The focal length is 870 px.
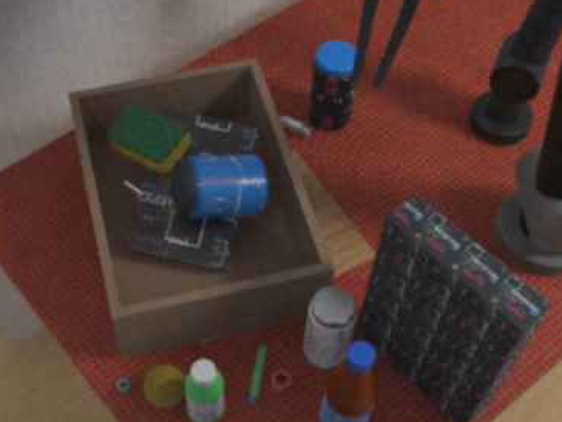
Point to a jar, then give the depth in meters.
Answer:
[218, 186], 1.193 meters

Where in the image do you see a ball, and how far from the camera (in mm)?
[164, 385], 1131 mm

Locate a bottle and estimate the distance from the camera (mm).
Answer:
(204, 393), 1083 mm

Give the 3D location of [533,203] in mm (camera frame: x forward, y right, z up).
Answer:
(1245, 349, 10)

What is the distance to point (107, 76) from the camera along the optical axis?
1.607m

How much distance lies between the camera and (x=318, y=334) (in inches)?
44.85

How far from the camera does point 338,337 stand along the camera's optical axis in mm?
1137

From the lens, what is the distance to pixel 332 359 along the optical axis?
1.189 meters

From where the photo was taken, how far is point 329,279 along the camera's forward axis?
3.889 feet

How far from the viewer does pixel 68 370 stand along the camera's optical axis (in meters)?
1.996

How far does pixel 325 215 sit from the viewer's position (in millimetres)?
1363

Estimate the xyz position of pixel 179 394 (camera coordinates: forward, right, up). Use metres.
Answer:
(1.143, -0.133, -0.242)

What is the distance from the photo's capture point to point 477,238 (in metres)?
1.353

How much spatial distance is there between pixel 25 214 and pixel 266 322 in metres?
0.418

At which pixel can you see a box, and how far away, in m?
(446,311), 1.032 m
